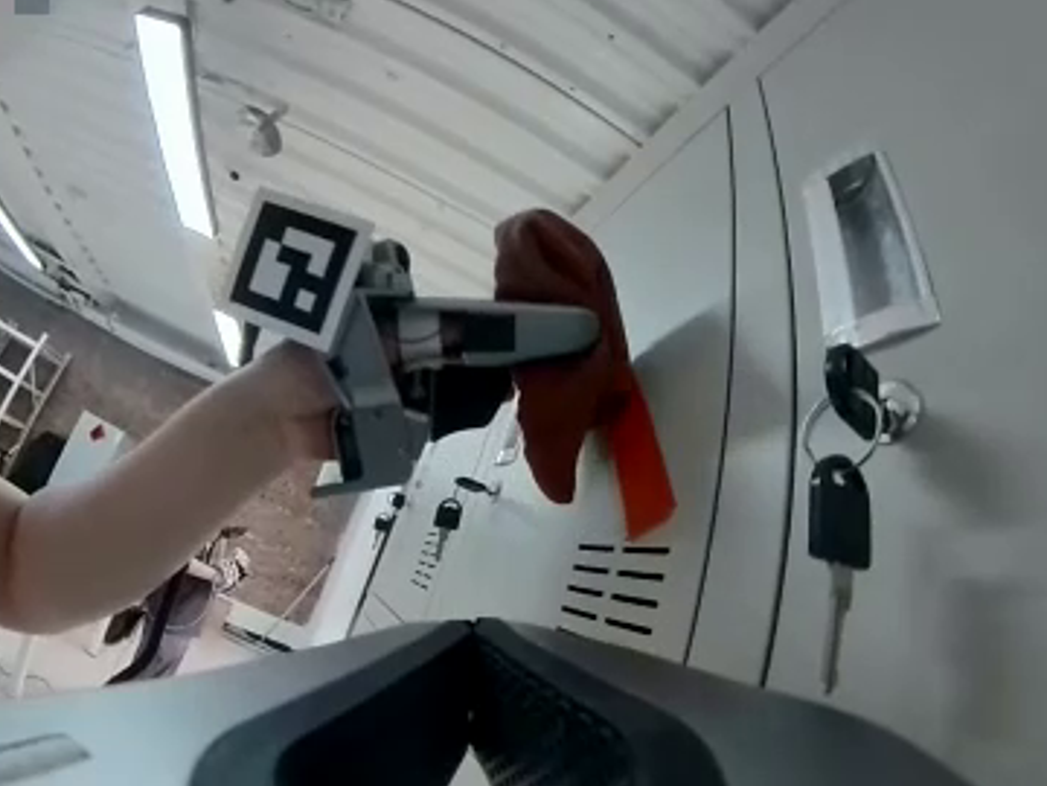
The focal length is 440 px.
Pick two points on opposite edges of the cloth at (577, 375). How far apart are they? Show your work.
True size ~ 6.4 cm
Edges: (519, 392), (629, 361)
Size in pixels = sqrt((629 - 519)**2 + (392 - 361)**2) = 114 px
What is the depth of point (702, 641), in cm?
13.6
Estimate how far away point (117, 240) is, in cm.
315.9
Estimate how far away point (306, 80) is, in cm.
144.7
